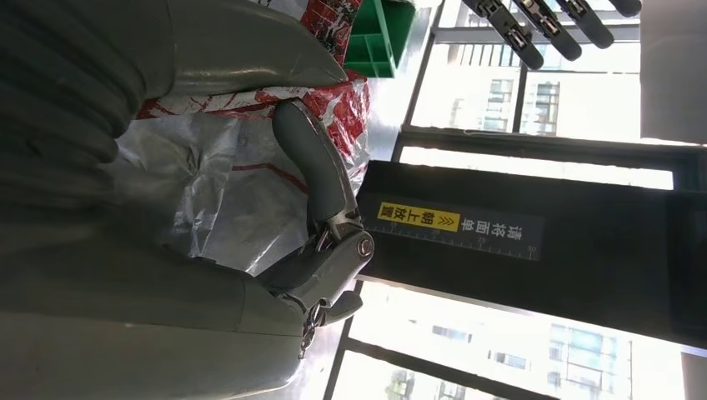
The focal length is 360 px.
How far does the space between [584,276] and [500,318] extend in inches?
57.89

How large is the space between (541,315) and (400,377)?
1527 mm

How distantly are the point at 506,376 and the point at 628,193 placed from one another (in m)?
1.457

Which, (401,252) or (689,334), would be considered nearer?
(689,334)

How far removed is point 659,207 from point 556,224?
8.0cm

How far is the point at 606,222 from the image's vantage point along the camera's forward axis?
1.022ft

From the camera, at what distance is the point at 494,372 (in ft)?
5.028

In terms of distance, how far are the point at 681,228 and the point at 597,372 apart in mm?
1456

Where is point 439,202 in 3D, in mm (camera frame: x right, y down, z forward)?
(89, -3, 373)

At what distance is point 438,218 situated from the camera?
366mm

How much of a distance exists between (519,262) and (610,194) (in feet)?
0.336

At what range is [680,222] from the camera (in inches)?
11.50

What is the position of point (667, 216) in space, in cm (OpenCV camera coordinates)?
(26.2, 0.9, 29.7)

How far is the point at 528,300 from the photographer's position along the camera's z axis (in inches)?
11.99

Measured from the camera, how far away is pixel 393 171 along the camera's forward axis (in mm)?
403

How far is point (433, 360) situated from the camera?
5.373ft

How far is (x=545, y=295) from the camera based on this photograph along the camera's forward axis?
0.990 ft

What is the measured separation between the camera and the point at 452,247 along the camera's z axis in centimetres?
34.9

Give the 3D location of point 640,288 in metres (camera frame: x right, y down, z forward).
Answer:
(0.226, 0.066, 0.280)

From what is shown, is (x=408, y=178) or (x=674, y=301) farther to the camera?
(x=408, y=178)
